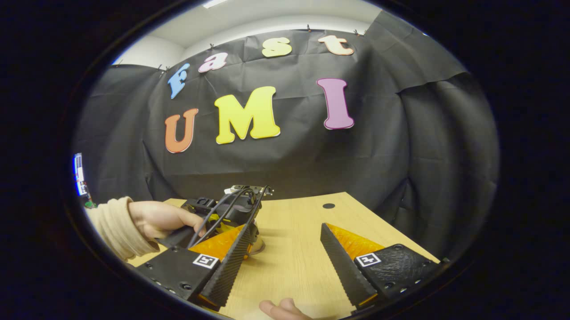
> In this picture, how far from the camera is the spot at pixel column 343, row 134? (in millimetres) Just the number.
622
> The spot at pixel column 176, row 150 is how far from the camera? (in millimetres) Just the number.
714
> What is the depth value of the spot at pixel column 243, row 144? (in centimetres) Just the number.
68.6
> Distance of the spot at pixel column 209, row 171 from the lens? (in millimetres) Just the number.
695
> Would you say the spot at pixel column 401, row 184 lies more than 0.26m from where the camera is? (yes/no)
yes
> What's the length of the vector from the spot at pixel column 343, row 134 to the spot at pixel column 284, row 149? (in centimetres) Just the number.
28.8
